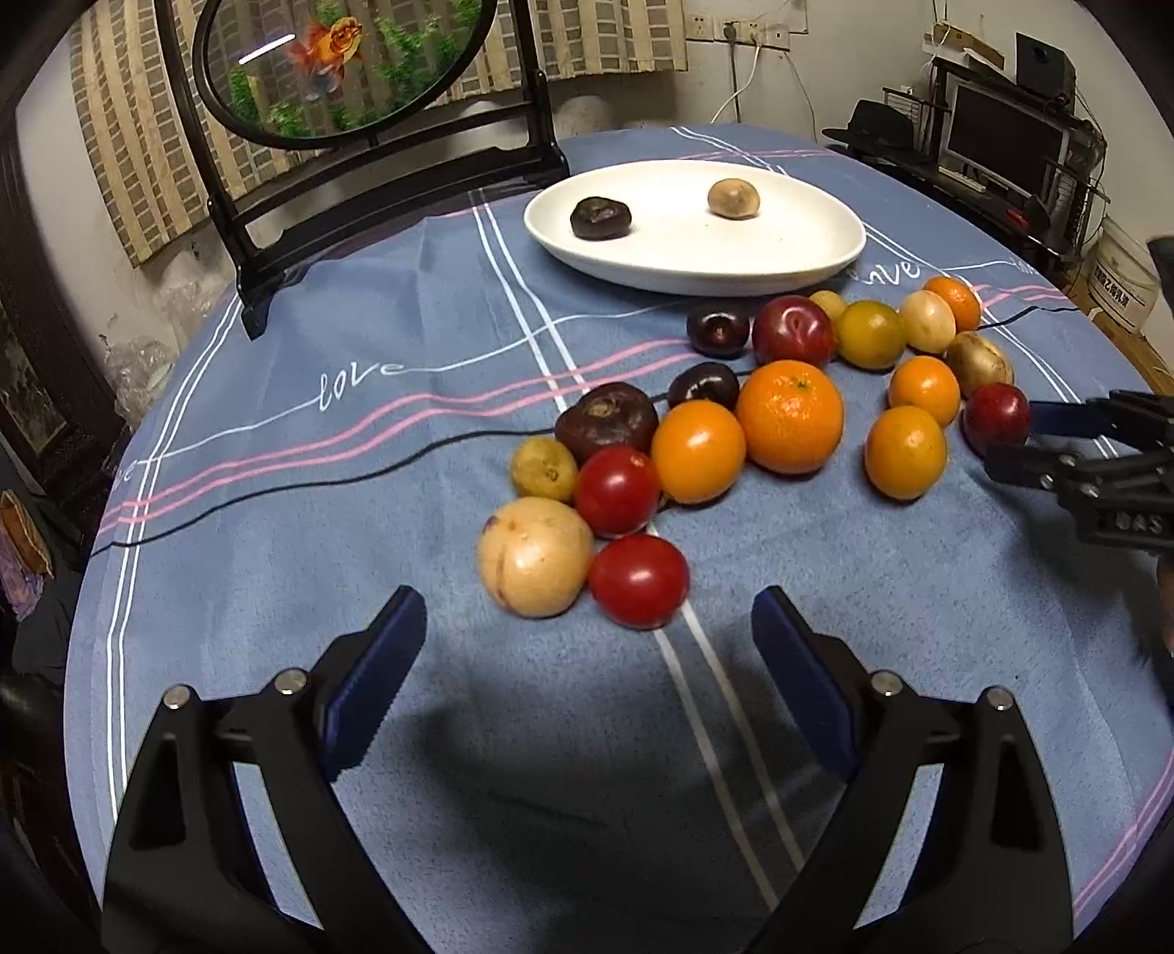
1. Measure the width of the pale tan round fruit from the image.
1.5 in, roughly.
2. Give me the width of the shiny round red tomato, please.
Around 1.2 in across.
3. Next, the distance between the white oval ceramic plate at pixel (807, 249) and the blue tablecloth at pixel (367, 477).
My estimate is 12.9 in.
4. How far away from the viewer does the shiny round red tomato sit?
Approximately 5.1 in.
